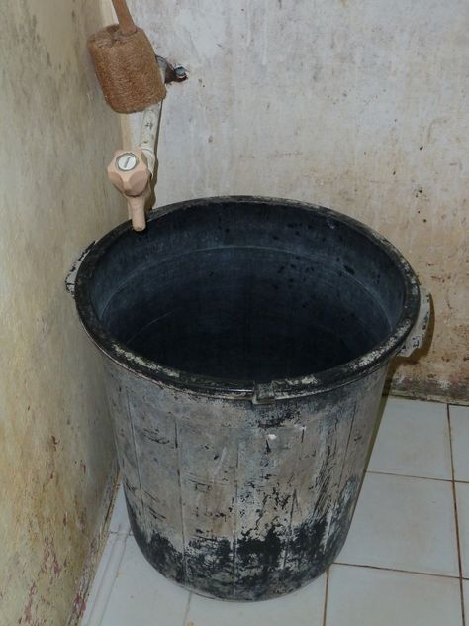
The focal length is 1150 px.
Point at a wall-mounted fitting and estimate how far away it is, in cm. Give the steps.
Location: (143, 156)
Opposite edges: (134, 229), (167, 62)
Apparent size = sqrt((167 - 134)**2 + (229 - 62)**2) = 170 px
Physical size ~ 23.2 cm
Distance from the camera = focal length * physical size / apparent size = 1150 * 23.2 / 170 = 156.9 cm
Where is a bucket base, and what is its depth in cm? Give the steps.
Location: (222, 567)
Opposite edges: (146, 559), (327, 569)
Apparent size = sqrt((327 - 146)**2 + (569 - 559)**2) = 181 px
Physical size ~ 26.8 cm
Distance from the camera = focal length * physical size / apparent size = 1150 * 26.8 / 181 = 170.3 cm
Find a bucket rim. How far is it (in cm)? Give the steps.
Location: (243, 385)
Opposite edges: (77, 308), (413, 323)
Apparent size = sqrt((413 - 77)**2 + (323 - 308)**2) = 336 px
Physical size ~ 42.3 cm
Distance from the camera = focal length * physical size / apparent size = 1150 * 42.3 / 336 = 144.8 cm
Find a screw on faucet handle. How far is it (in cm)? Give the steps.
Location: (130, 171)
Opposite edges: (123, 150), (136, 195)
Apparent size = sqrt((136 - 123)**2 + (195 - 150)**2) = 47 px
Physical size ~ 6.4 cm
Distance from the camera = focal length * physical size / apparent size = 1150 * 6.4 / 47 = 156.6 cm
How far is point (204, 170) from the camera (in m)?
1.883
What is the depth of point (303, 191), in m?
1.889
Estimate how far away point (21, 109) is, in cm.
142.7
